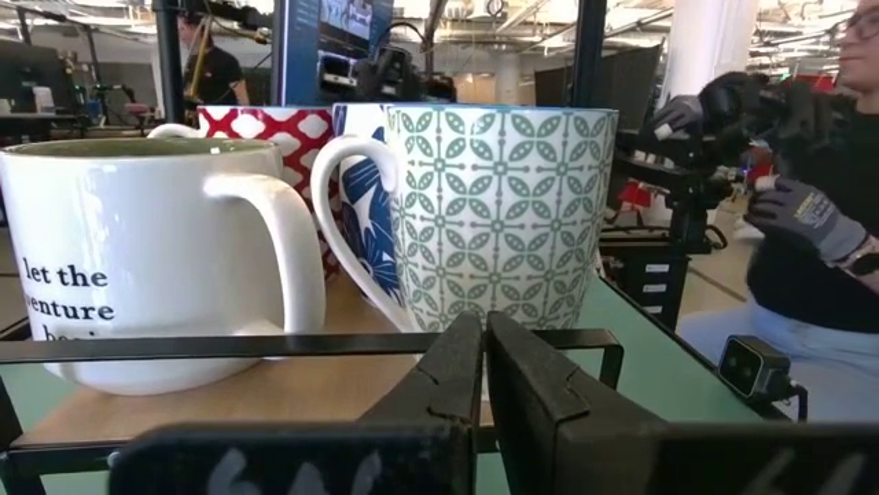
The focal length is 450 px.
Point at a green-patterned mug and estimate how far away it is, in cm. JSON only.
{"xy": [495, 222], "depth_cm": 14.1}
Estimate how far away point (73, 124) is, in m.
3.403
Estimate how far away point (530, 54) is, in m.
4.079
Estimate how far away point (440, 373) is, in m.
0.071
